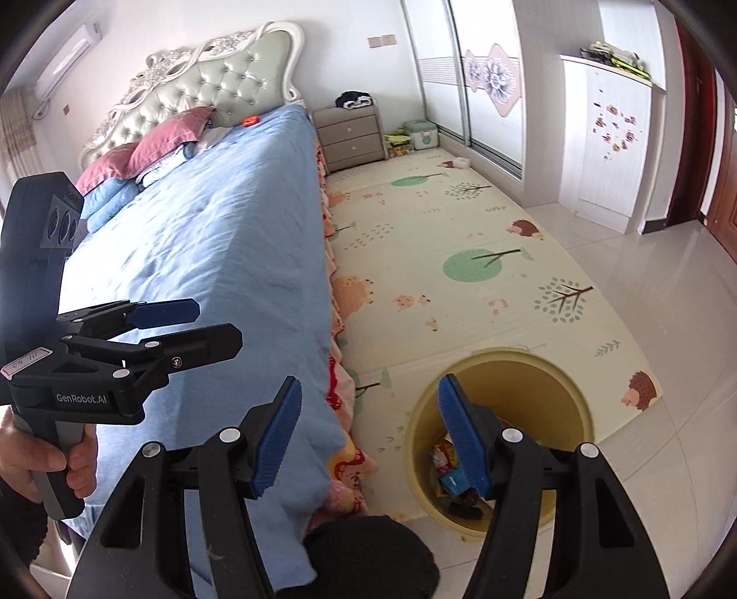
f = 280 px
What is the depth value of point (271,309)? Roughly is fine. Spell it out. three hundred thirty-three millimetres
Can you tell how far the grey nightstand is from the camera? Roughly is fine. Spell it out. one thousand five hundred fifty-five millimetres
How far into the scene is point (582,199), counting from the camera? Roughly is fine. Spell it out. nine hundred fifteen millimetres
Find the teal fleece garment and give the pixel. not in frame
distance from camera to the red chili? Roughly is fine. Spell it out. not in the image
